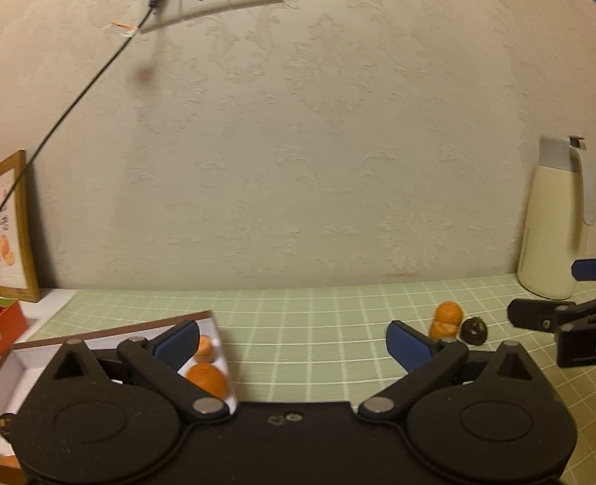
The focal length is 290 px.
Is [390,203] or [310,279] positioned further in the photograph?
[310,279]

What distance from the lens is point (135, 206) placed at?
46.8 cm

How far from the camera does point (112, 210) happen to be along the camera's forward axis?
1.545 feet

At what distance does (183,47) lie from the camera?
0.379m

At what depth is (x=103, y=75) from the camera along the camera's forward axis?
388 mm

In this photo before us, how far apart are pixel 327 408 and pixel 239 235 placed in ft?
1.423

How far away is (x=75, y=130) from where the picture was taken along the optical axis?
0.421 meters

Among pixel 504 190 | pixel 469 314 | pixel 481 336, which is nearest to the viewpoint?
pixel 481 336

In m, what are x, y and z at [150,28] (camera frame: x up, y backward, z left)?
(0.387, -0.360, 0.262)

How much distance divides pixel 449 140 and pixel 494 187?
0.407ft

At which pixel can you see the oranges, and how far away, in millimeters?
(447, 313), 321 millimeters

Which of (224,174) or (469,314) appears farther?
(224,174)

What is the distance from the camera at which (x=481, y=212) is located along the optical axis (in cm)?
44.4

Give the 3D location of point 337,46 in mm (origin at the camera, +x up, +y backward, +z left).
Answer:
(306, -376, -62)

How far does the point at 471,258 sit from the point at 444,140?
0.725 ft

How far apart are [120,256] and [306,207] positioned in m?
0.378

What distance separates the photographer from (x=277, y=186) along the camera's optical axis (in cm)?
45.1

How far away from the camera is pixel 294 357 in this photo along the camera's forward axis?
0.317m
